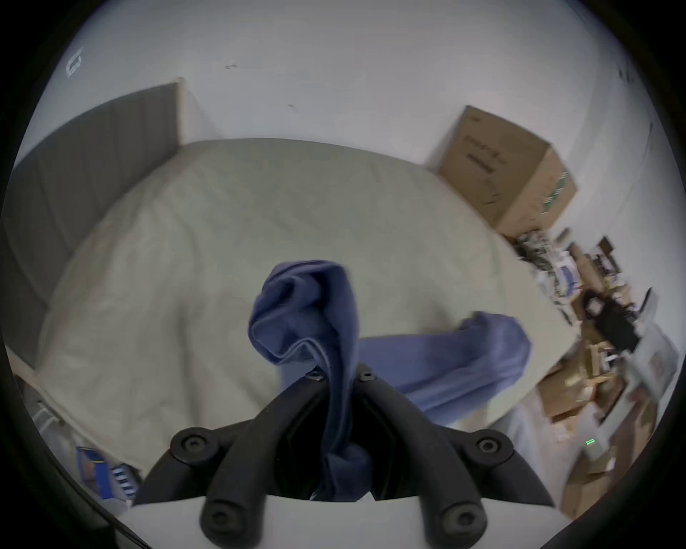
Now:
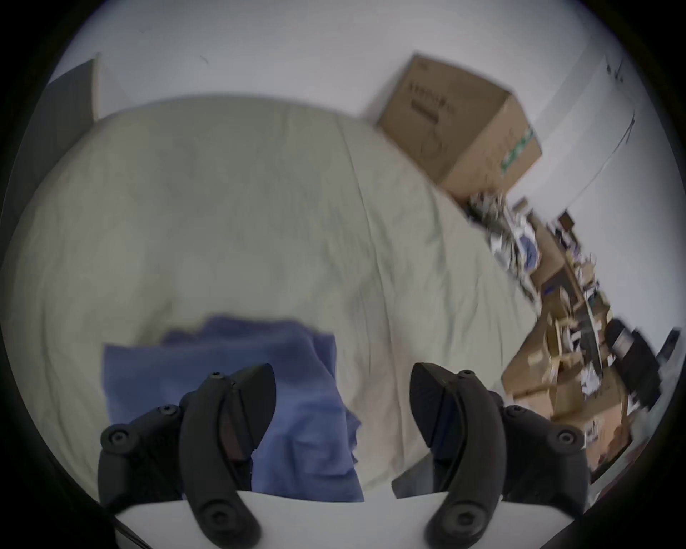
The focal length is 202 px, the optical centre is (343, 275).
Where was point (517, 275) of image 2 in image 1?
[557, 301]
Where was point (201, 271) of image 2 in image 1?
[368, 288]
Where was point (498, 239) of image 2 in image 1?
[543, 270]
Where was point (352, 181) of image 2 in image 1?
[438, 231]
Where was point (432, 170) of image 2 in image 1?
[489, 215]
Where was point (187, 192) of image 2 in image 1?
[337, 232]
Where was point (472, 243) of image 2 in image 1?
[521, 277]
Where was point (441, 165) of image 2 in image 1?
[496, 211]
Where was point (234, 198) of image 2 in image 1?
[373, 241]
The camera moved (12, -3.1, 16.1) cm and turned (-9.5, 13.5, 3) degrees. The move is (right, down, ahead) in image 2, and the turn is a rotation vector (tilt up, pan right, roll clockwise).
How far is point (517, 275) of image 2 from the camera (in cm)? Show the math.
Same point in image 1: (557, 301)
Lens distortion: too large to triangulate
Depth by eye ≈ 66.4 cm
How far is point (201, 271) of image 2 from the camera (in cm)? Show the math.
Same point in image 1: (368, 288)
Lens distortion: too large to triangulate
Depth by eye ≈ 19.4 cm
